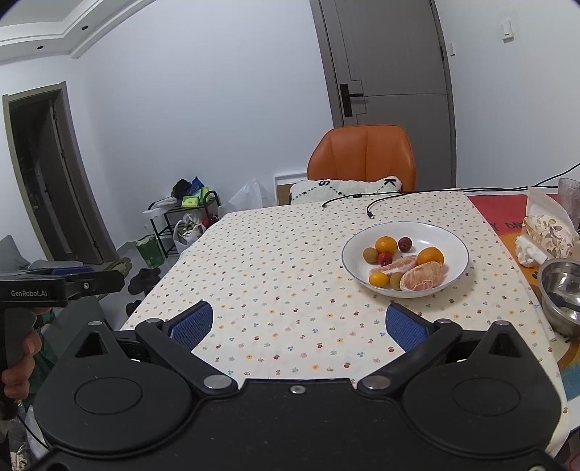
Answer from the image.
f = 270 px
<question>From where the camera stands, is the white plate at (450, 236) or the point at (174, 123) closer?</question>
<answer>The white plate at (450, 236) is closer to the camera.</answer>
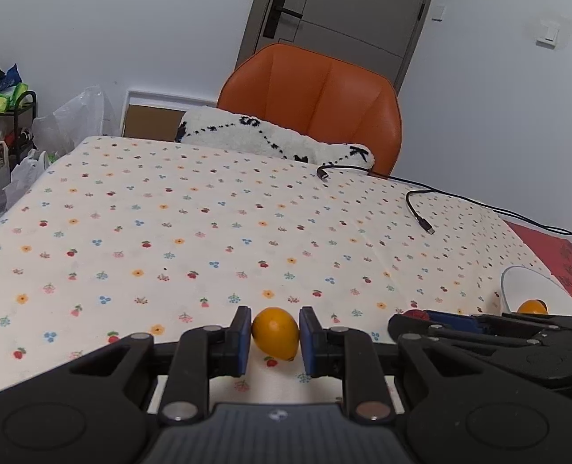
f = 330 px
<question>From where the camera stands, is the small orange-yellow fruit at (275, 332) or the point at (475, 61) closer?</question>
<answer>The small orange-yellow fruit at (275, 332) is closer to the camera.</answer>
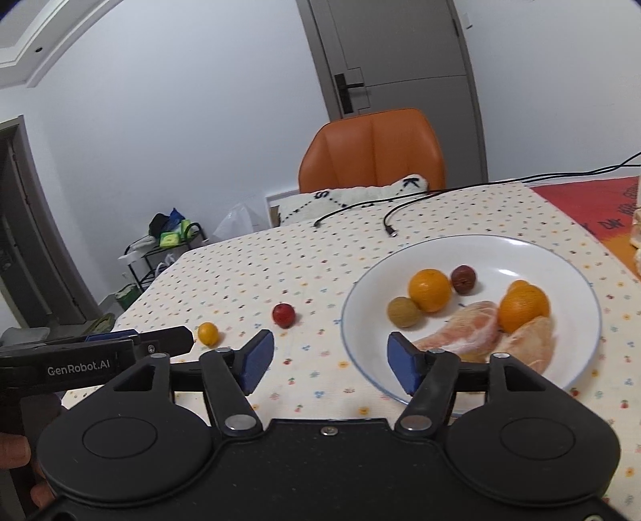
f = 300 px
<question>From where the camera stands, is the small brownish fruit at (404, 311) or the point at (506, 190) closer?</question>
<answer>The small brownish fruit at (404, 311) is closer to the camera.</answer>
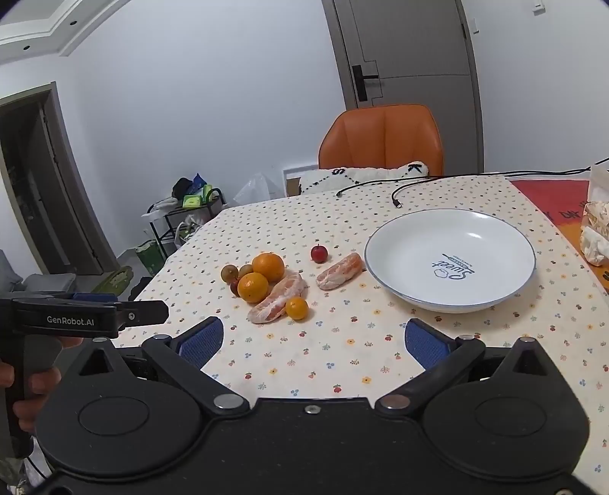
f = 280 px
<question>From where the camera stands, is the point at (510, 80) or the point at (423, 27) closer?</question>
<answer>The point at (510, 80) is closer to the camera.</answer>
